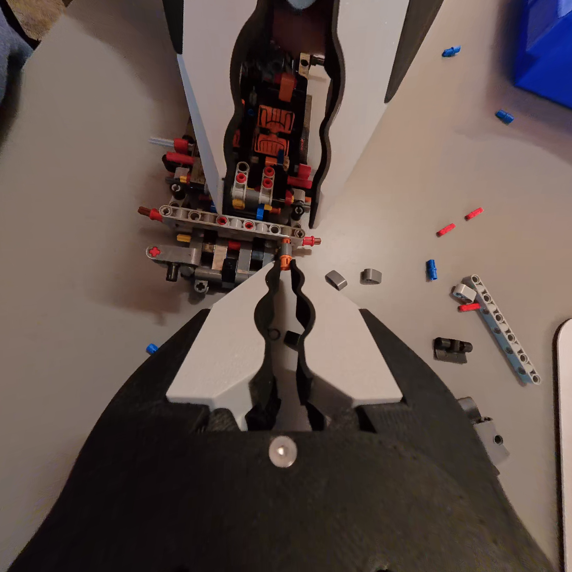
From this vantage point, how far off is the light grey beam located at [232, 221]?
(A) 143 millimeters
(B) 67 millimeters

A

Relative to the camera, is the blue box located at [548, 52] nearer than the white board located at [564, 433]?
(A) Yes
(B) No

B

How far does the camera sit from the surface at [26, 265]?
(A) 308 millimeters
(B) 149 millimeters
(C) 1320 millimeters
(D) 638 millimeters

B

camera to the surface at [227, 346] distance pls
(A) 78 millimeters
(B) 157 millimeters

A

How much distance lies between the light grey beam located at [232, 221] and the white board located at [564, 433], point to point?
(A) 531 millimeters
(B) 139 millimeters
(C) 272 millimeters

C

